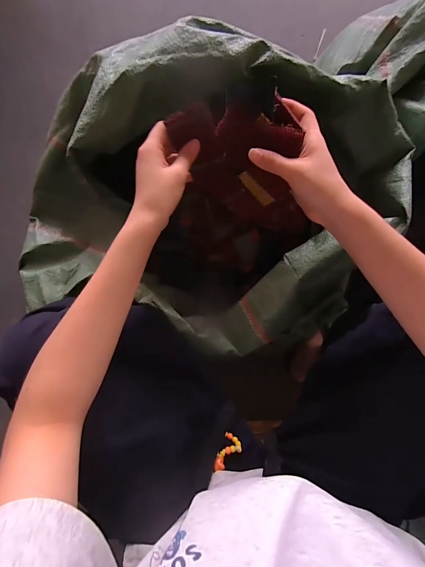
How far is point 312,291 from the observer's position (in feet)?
1.702

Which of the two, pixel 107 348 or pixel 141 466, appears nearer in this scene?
pixel 107 348

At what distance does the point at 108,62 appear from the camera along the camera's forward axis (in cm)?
38.9

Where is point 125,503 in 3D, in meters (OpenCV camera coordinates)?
(-0.094, 0.239, 0.301)

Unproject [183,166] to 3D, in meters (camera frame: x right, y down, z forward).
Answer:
(-0.033, -0.134, 0.316)

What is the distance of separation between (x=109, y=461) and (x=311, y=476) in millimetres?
285

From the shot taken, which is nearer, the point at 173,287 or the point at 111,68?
the point at 111,68

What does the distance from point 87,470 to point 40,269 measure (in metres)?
0.437

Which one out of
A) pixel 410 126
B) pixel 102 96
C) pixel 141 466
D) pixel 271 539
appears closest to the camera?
pixel 271 539

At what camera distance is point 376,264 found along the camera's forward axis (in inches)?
11.33

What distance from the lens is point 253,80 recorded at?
14.72 inches

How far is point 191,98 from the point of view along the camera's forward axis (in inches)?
15.13

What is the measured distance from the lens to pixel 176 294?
56.8cm

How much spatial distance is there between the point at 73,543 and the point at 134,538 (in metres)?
0.136

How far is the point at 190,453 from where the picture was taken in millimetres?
377

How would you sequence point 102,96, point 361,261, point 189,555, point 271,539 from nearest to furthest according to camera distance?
point 189,555, point 271,539, point 361,261, point 102,96

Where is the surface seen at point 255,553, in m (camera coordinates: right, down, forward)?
(0.032, 0.203, 0.208)

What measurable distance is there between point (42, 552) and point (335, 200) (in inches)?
14.26

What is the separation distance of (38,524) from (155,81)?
0.467 meters

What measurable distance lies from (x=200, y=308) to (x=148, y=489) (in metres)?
0.313

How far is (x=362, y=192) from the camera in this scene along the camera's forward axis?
0.559m

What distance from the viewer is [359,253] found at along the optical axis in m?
0.296

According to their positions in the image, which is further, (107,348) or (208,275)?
(208,275)
